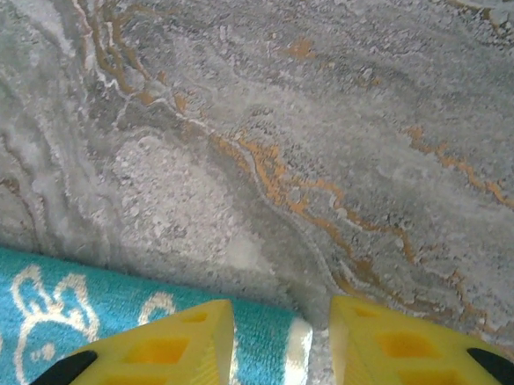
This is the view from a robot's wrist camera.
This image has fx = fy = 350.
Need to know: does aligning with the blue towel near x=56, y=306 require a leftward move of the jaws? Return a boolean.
true
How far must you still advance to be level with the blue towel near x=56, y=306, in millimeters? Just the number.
30
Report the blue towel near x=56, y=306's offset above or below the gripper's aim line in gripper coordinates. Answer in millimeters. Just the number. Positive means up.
-27
